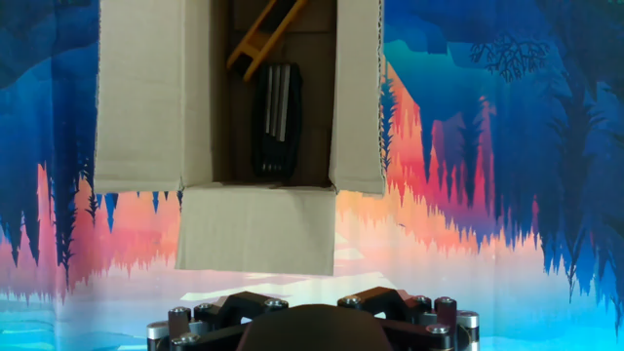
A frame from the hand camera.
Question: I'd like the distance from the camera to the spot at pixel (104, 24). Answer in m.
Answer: 0.265 m

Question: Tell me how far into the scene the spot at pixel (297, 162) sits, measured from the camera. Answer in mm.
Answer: 433 mm

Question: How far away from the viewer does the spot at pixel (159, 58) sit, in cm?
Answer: 28.8 cm

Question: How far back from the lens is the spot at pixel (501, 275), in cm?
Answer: 45.1 cm

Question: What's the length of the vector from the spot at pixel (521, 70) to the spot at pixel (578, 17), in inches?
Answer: 3.2 in

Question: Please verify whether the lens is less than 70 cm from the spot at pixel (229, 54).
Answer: yes

